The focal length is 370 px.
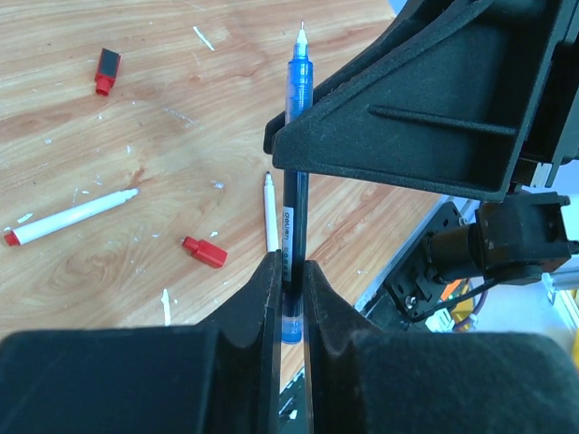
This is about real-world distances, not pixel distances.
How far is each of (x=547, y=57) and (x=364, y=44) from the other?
1.436 ft

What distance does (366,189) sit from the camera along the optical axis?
1.391 ft

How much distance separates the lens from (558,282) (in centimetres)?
67.0

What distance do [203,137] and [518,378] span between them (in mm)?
310

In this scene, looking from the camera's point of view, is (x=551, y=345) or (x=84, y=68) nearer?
(x=551, y=345)

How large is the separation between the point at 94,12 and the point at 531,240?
0.423 metres

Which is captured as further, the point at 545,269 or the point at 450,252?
the point at 450,252

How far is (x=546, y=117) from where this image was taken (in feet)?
0.424

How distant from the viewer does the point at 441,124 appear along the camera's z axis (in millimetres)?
123

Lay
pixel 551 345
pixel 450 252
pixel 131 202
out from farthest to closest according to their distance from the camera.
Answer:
pixel 450 252 → pixel 131 202 → pixel 551 345

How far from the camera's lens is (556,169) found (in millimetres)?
127

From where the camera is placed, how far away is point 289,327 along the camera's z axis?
0.488 feet

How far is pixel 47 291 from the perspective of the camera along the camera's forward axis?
0.222m

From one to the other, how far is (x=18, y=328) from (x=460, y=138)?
0.816 ft

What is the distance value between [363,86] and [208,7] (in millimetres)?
305

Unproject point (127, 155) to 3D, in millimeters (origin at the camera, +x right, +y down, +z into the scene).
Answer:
(-120, -46, 272)

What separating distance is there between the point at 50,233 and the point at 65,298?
0.042 meters

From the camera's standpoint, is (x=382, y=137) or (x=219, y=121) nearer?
(x=382, y=137)

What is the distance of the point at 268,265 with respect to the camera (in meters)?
0.131

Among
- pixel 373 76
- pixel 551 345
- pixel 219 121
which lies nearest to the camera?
pixel 551 345

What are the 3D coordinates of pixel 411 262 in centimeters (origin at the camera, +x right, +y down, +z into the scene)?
(14.2, 5.3, 42.3)

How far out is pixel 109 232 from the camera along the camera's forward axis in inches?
9.90

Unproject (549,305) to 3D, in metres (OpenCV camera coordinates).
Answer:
(0.470, 0.160, 0.646)
